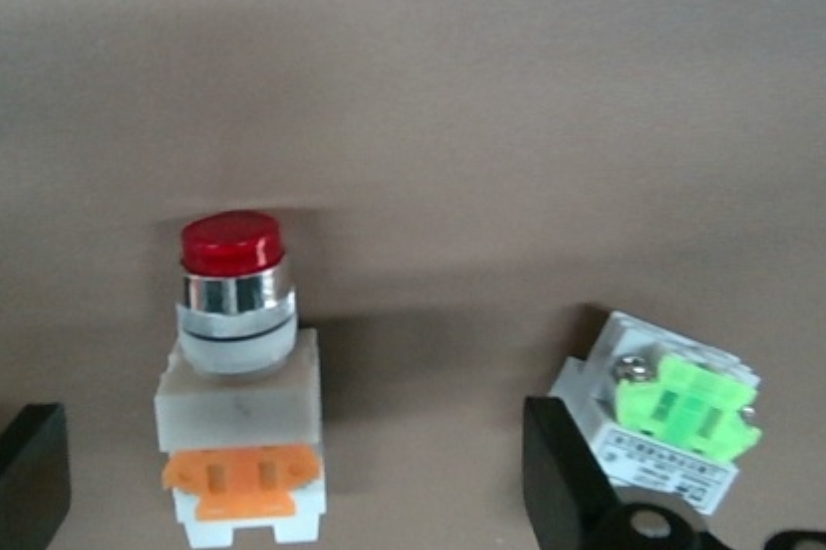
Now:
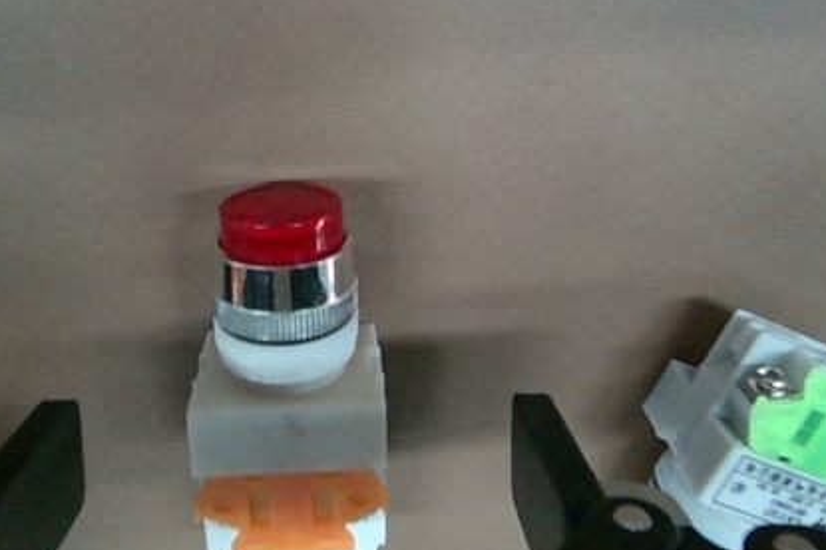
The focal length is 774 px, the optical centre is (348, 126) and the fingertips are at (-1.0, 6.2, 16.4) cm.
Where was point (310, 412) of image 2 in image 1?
[255, 396]
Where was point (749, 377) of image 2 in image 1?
[618, 365]
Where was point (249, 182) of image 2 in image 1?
[207, 211]
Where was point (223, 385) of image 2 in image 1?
[186, 376]
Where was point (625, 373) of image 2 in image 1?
[530, 368]
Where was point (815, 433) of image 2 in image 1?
[671, 410]
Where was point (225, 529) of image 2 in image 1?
[189, 496]
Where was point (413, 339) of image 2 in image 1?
[348, 339]
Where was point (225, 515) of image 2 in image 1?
[189, 484]
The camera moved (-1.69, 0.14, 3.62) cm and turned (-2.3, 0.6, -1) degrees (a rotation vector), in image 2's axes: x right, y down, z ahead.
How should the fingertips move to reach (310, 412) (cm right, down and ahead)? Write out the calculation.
Match in image 1: (255, 396)
Lens distortion: small
With the camera's turn undone = (255, 396) rotated by (2.3, -0.6, 1) degrees = (244, 360)
Disparity in x = 244 - 310 = -66 px
Pixels from centre = 244 - 348 = -104 px
Depth = (focal length * move right - pixels from centre * move ahead) / disparity = (774 * (-1.69) - (-104) * 3.62) / (-66) = (-1308.06 - (-376.48)) / (-66) = -931.58 / (-66) = 14.1 cm
Right of the camera = (x - centre x) * depth / focal length = (310 - 348) * 14.1 / 774 = -0.7 cm
Down from the camera = (y - centre y) * depth / focal length = (412 - 126) * 14.1 / 774 = 5.2 cm
From the fingertips = (right, down, depth) - fingertips = (-0.7, 5.2, 14.1) - (-1.0, 6.2, 16.4) = (0.3, -1.0, -2.3) cm
Between the fingers? maybe
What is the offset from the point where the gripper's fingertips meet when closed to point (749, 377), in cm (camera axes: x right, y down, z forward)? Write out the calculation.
Match in image 1: (618, 365)
Lens distortion: small
With the camera's turn undone = (618, 365) rotated by (2.3, -0.6, 1) degrees = (602, 335)
Disparity in x = 602 - 749 = -147 px
Pixels from centre = 602 - 348 = 254 px
Depth = (focal length * move right - pixels from centre * move ahead) / disparity = (774 * (-1.69) - 254 * 3.62) / (-147) = (-1308.06 - 919.48) / (-147) = -2227.54 / (-147) = 15.2 cm
Right of the camera = (x - centre x) * depth / focal length = (749 - 348) * 15.2 / 774 = 7.9 cm
Down from the camera = (y - centre y) * depth / focal length = (377 - 126) * 15.2 / 774 = 4.9 cm
From the fingertips = (right, down, depth) - fingertips = (7.9, 4.9, 15.2) - (-1.0, 6.2, 16.4) = (8.9, -1.3, -1.2) cm
Between the fingers? no
